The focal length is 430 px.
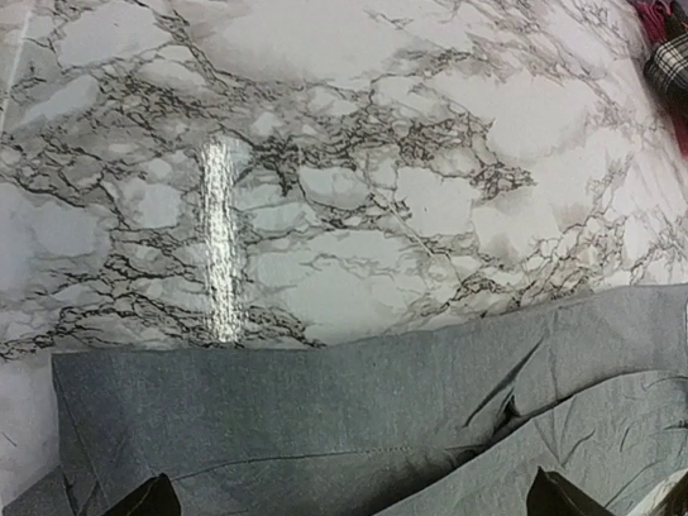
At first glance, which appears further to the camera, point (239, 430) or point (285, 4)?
point (285, 4)

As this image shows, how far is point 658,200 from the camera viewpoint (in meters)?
0.40

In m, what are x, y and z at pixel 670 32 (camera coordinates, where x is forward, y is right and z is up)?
(0.426, 0.459, 0.330)

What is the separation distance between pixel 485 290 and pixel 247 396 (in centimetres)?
16.1

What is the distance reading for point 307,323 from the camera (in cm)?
20.8

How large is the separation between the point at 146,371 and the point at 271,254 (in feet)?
0.26

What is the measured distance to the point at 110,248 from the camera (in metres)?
0.17

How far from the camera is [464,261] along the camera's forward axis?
25.5 cm

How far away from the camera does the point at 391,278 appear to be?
23.1cm

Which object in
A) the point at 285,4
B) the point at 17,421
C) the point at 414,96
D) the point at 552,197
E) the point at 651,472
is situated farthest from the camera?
the point at 651,472

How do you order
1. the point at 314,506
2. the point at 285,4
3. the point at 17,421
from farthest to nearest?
1. the point at 285,4
2. the point at 314,506
3. the point at 17,421

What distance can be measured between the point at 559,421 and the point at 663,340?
0.22 meters

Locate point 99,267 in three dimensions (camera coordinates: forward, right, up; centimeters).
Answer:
(16.8, -10.8, -0.3)

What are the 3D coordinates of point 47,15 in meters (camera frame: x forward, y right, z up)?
(0.161, -0.153, 0.128)

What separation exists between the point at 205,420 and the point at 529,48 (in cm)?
36.5

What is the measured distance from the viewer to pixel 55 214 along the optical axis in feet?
0.53

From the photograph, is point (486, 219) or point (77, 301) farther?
point (486, 219)

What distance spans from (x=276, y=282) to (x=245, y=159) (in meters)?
0.06

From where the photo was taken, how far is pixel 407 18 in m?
0.26

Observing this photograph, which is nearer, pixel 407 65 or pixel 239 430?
pixel 239 430

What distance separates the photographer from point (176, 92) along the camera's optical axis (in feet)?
0.62

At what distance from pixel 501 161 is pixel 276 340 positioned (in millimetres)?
195

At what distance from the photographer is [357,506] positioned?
192 millimetres
